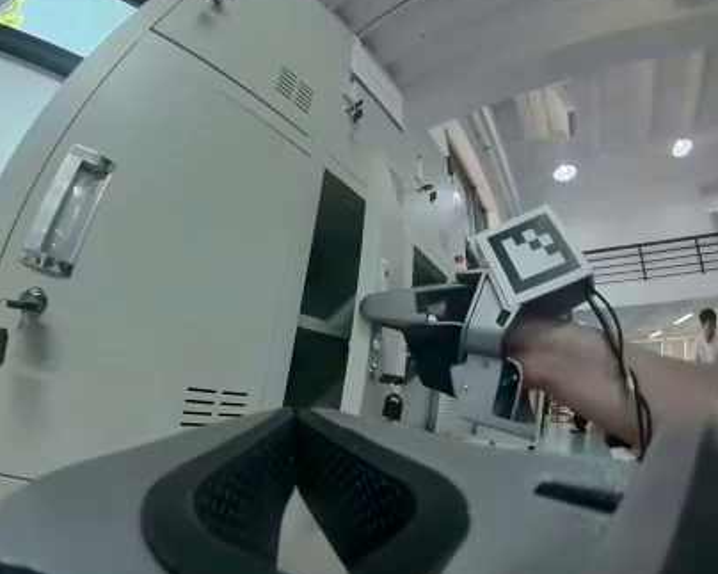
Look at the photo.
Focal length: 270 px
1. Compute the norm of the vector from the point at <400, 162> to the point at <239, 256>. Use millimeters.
441
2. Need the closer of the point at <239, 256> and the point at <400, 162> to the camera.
point at <239, 256>
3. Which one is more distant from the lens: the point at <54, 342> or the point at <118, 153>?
point at <118, 153>
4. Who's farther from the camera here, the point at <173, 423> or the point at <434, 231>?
point at <434, 231>
